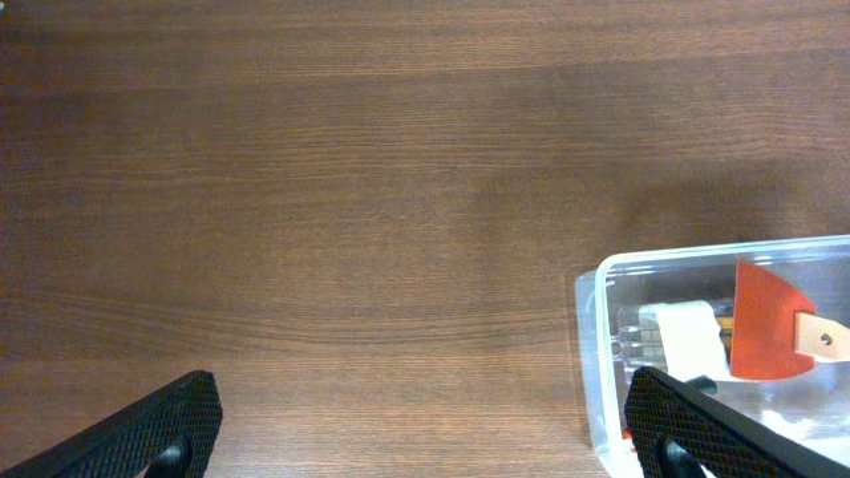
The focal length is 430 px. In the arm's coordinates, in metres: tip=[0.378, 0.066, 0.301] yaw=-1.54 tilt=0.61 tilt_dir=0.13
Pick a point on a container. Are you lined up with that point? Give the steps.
Container: pixel (801, 404)
Going straight down, the gripper lands at: (446, 327)
Offset right in the picture ≈ 0.312 m
Offset up in the picture ≈ -0.063 m
Picture right, in the arm's axes = (cos(yaw), sin(yaw)) = (cos(-1.54), sin(-1.54)) = (0.031, -1.000)
Picture up, in the arm's axes = (-sin(yaw), cos(yaw)) = (1.000, 0.031)
Move = offset right × picture right + offset up × picture up = 0.312 × (0.031, -1.000) + (-0.063) × (1.000, 0.031) = (-0.053, -0.314) m
Goal = tip + move = (0.378, 0.066) + (-0.053, -0.314) = (0.325, -0.248) m
Distance to move = √((-0.053)² + (-0.314)²) = 0.318 m
Lined up (within 0.02 m)? 0.318 ≥ 0.02, so no
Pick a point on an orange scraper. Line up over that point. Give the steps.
Orange scraper: pixel (784, 337)
Going straight down, the gripper lands at: (446, 327)
Offset right in the picture ≈ 0.280 m
Offset up in the picture ≈ -0.004 m
Picture right, in the arm's axes = (cos(yaw), sin(yaw)) = (cos(-1.54), sin(-1.54)) = (0.031, -1.000)
Picture up, in the arm's axes = (-sin(yaw), cos(yaw)) = (1.000, 0.031)
Move = offset right × picture right + offset up × picture up = 0.280 × (0.031, -1.000) + (-0.004) × (1.000, 0.031) = (0.005, -0.280) m
Goal = tip + move = (0.378, 0.066) + (0.005, -0.280) = (0.383, -0.214) m
Distance to move = √(0.005² + (-0.280)²) = 0.280 m
Lined up to begin with (within 0.02 m)? 0.280 ≥ 0.02, so no
